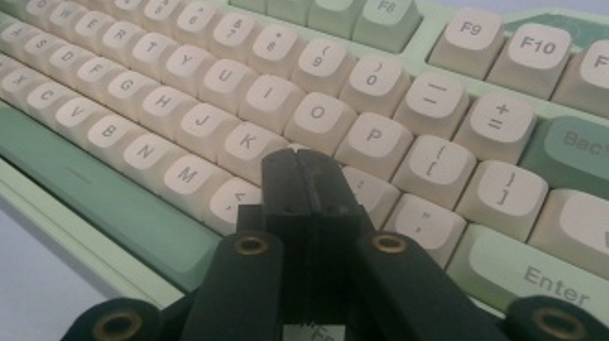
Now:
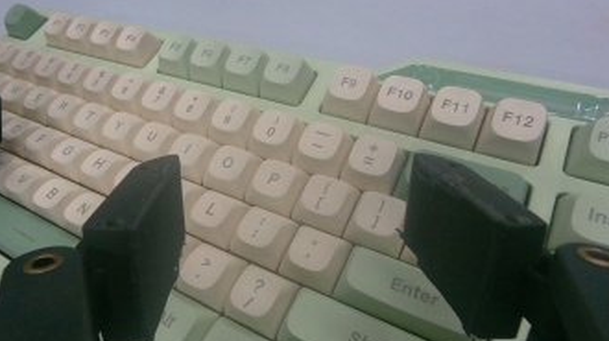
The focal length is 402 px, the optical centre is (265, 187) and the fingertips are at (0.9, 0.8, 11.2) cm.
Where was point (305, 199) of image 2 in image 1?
[414, 163]
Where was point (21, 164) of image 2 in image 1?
[72, 97]
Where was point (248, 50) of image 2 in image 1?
out of view
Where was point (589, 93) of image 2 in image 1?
out of view
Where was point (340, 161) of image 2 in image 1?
[456, 121]
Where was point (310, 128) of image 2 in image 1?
[422, 80]
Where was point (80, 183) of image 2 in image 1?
[139, 123]
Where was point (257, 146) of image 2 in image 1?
[351, 95]
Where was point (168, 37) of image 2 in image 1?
out of view
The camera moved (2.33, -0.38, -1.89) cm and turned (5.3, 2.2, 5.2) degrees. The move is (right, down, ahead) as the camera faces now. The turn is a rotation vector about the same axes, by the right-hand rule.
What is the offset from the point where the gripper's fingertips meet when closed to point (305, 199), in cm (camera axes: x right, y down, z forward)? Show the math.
Match in image 1: (414, 163)
Lens distortion: small
Without the rotation = (414, 163) rotated by (-5.3, -2.2, -5.2) degrees = (395, 188)
Parallax in x = 395 - 305 = 90 px
Pixels from centre = 395 - 265 = 130 px
Depth = (focal length * move right - pixels from centre * move ahead) / parallax = (402 * 2.33 - 130 * (-1.89)) / 90 = (936.66 - (-245.7)) / 90 = 1182.36 / 90 = 13.1 cm
Right of the camera = (x - centre x) * depth / focal length = (305 - 265) * 13.1 / 402 = 1.3 cm
Down from the camera = (y - centre y) * depth / focal length = (199 - 187) * 13.1 / 402 = 0.4 cm
Offset = (right, down, depth) - fingertips = (1.3, 0.4, 13.1) - (0.9, 0.8, 11.2) = (0.4, -0.4, 1.9) cm
Between the fingers? no
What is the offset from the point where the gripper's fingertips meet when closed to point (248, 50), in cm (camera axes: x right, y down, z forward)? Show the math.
Match in image 1: out of view, so can't triangulate
Estimated depth: about 16.8 cm
Right of the camera = (x - centre x) * depth / focal length = (248 - 265) * 16.8 / 402 = -0.7 cm
Down from the camera = (y - centre y) * depth / focal length = (50 - 187) * 16.8 / 402 = -5.7 cm
Offset = (right, down, depth) - fingertips = (-0.7, -5.7, 16.8) - (0.9, 0.8, 11.2) = (-1.6, -6.5, 5.6) cm
Between the fingers? no
